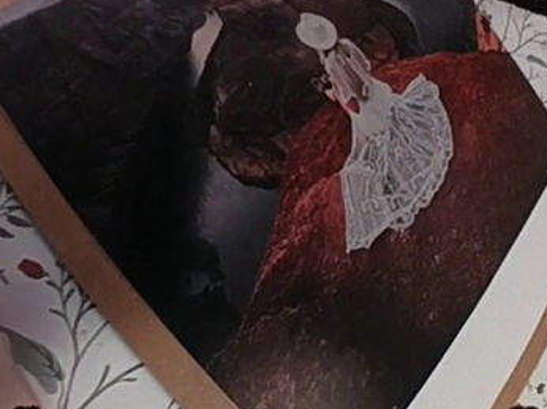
Prompt: Find the distance between pixel (x=45, y=5) and pixel (x=46, y=117). In mm, please.
Response: 50

Prompt: between pixel (x=111, y=332) and pixel (x=245, y=198) which is further from camera
Response: pixel (x=245, y=198)

Prompt: Which is the far one, pixel (x=45, y=5) or pixel (x=370, y=220)?
Response: pixel (x=370, y=220)

Prompt: What is the true 3D distance from pixel (x=413, y=57) to pixel (x=245, y=198), in mm?
Response: 142

